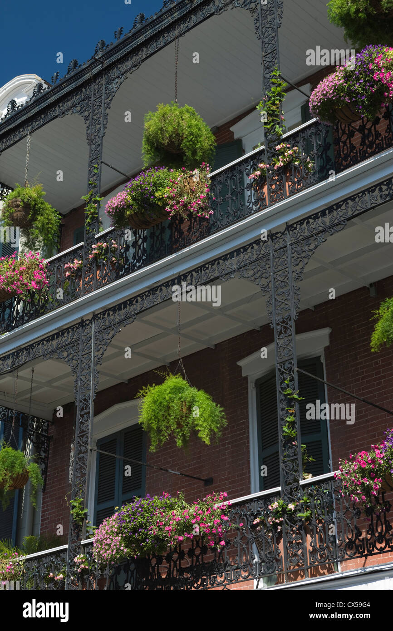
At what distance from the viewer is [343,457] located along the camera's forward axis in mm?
9555

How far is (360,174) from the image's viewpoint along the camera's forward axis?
8.59 metres

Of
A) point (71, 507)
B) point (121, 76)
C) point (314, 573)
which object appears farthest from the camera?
point (121, 76)

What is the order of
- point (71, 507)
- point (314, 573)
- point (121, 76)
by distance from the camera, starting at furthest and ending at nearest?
point (121, 76)
point (71, 507)
point (314, 573)

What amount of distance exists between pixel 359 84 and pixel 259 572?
482 centimetres

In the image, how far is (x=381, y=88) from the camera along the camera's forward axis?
8.39 metres

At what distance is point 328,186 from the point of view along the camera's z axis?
8789 millimetres

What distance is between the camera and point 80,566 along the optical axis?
9.35 metres

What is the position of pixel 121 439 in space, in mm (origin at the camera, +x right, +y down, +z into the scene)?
(-1089, 1793, 12398)

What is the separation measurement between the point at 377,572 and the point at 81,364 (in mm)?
4847

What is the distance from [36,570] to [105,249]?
404cm

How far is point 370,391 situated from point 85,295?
3.75 m

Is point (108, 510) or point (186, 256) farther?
point (108, 510)

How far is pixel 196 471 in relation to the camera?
11172 millimetres

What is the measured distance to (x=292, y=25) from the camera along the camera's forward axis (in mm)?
11344

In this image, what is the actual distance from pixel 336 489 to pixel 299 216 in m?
2.97

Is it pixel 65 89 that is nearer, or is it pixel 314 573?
pixel 314 573

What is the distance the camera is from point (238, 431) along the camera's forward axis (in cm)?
1091

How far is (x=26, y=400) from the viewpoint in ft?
43.8

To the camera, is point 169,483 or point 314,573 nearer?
point 314,573

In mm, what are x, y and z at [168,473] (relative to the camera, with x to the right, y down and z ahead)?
(-381, 2121, 11500)

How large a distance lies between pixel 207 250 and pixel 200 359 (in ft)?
7.87

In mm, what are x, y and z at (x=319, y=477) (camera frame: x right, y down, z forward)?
(1120, 1471, 7773)
